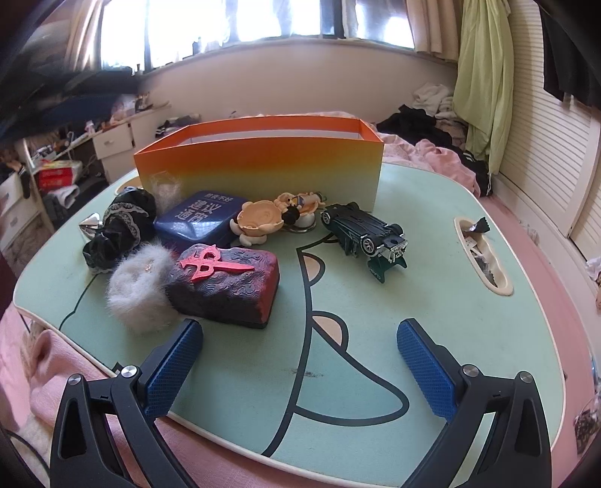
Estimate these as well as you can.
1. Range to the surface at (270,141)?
About 18.4 cm
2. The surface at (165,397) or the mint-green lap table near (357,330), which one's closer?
The surface at (165,397)
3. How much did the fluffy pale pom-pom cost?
Can't tell from the photo
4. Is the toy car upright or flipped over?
The toy car is flipped over, with its wheels facing up.
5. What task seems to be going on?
Picking up small items from a table
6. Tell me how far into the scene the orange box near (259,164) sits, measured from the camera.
About 20.1 cm
